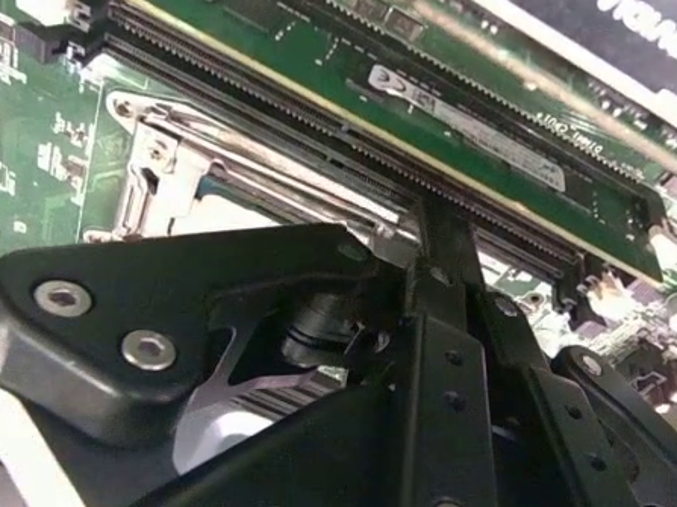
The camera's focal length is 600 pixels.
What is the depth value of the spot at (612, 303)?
The camera is 14.7 centimeters from the spot at (612, 303).
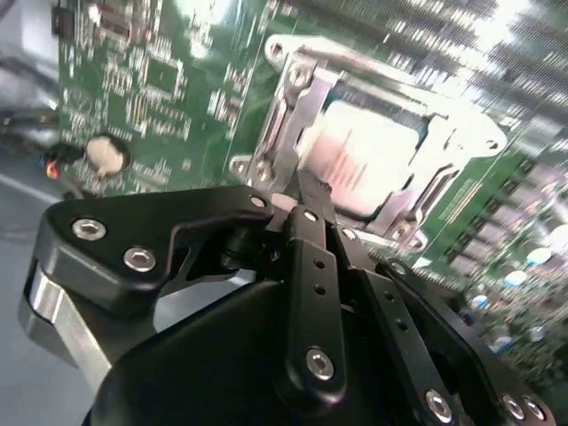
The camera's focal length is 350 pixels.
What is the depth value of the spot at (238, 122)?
The camera is 16.2 centimeters from the spot at (238, 122).
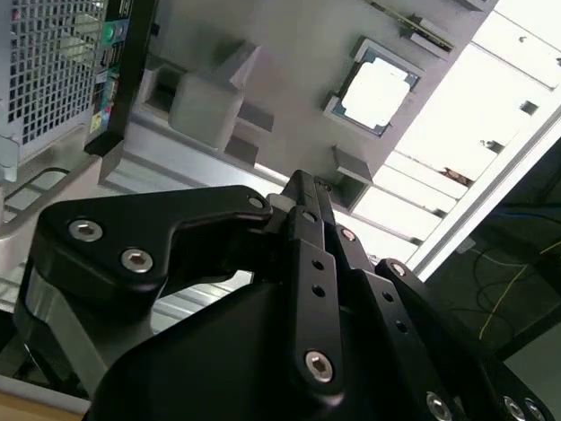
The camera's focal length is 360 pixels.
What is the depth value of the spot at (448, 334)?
The camera is 9.7 centimeters from the spot at (448, 334).
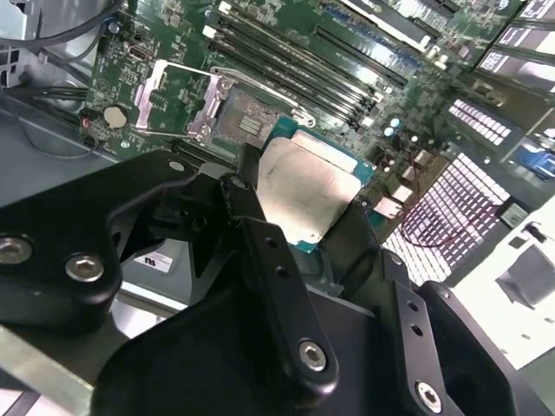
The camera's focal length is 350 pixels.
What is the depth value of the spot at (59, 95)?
The camera is 31.7 centimeters from the spot at (59, 95).
